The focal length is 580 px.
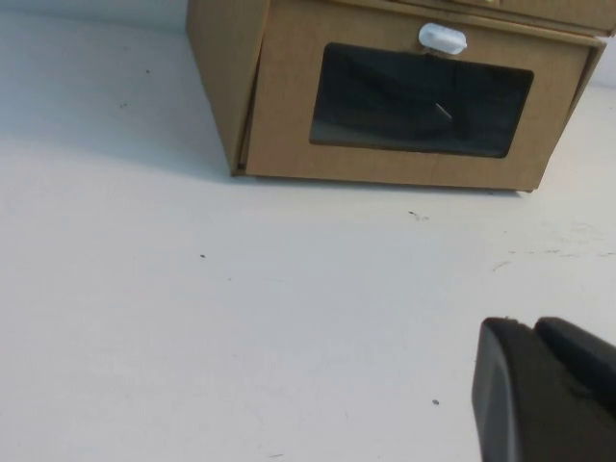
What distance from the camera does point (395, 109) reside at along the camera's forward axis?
1.377 feet

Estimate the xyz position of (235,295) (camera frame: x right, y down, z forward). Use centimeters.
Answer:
(-3.6, 3.1, 32.0)

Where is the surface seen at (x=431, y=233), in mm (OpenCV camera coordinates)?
(92, -4, 415)

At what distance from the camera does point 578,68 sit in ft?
1.450

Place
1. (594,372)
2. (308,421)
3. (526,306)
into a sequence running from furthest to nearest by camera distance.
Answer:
(526,306)
(308,421)
(594,372)

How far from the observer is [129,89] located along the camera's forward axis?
511mm

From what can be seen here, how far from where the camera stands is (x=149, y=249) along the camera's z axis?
0.338m

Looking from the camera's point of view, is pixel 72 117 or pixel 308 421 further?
pixel 72 117

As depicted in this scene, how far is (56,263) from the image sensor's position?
1.024 feet

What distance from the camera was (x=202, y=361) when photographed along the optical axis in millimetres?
276

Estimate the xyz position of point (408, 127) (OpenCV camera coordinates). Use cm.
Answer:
(7.9, -8.2, 43.1)

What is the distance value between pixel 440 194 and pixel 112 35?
38.2 centimetres

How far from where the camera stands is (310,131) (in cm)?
41.3

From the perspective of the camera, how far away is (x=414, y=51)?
39.8cm

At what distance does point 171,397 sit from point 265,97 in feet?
0.705

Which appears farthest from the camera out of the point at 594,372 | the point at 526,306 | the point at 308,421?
the point at 526,306

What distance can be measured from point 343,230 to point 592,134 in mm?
436

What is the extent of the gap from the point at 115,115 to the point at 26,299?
0.219m

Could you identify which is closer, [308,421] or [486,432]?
[486,432]

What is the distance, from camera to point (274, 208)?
1.319ft

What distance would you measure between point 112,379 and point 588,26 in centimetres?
39.7

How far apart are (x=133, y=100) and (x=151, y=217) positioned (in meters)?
0.172
